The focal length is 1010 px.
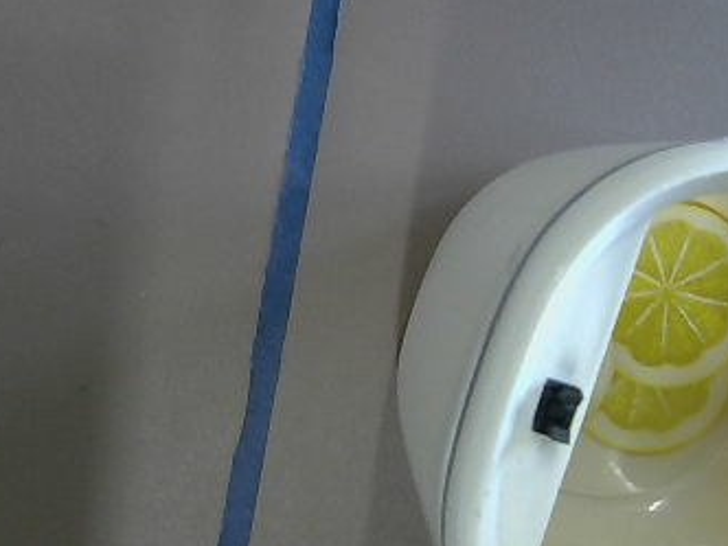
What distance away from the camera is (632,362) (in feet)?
1.146

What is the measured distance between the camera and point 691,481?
35.8 cm

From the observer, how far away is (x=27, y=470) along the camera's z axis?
13.53 inches

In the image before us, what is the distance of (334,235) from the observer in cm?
34.3

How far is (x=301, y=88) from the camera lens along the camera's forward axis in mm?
335

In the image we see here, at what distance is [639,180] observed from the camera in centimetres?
21.0

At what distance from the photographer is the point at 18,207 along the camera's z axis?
0.331 m

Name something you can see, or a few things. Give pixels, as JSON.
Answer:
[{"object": "white bowl", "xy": [448, 402]}]

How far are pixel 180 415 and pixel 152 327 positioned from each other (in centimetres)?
3.2

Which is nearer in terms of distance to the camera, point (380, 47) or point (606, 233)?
point (606, 233)

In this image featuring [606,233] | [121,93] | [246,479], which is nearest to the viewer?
[606,233]

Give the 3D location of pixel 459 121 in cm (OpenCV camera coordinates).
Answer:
(3.2, -5.1, 34.2)

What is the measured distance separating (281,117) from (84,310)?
0.306 feet

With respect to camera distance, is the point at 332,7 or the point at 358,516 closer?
the point at 332,7

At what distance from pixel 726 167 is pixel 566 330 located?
45 mm

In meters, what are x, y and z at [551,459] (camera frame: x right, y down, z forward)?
(0.039, 0.039, 0.220)

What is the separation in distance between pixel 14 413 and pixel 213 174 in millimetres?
106

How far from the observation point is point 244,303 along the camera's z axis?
343mm
